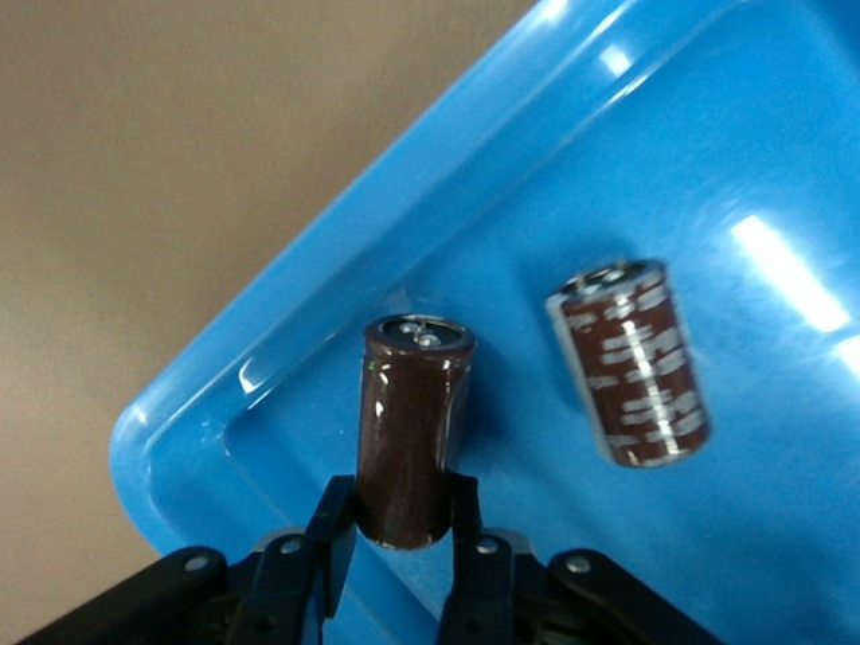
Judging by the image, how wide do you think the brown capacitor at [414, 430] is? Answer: It measures about 25 millimeters.
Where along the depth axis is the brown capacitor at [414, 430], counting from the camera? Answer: 133 millimeters.
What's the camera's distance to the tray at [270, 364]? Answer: Looks like 162 millimeters.
